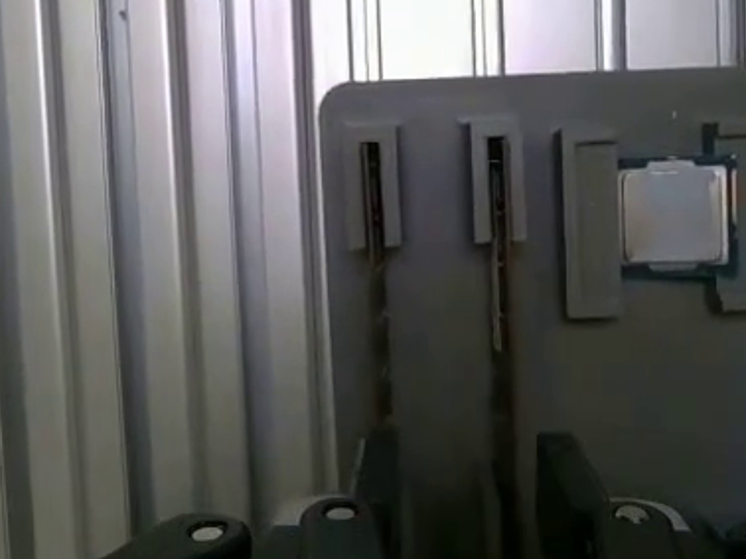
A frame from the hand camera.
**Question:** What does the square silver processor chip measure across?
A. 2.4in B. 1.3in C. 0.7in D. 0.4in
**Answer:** B

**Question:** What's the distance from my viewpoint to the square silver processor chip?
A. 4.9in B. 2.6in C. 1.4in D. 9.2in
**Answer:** D

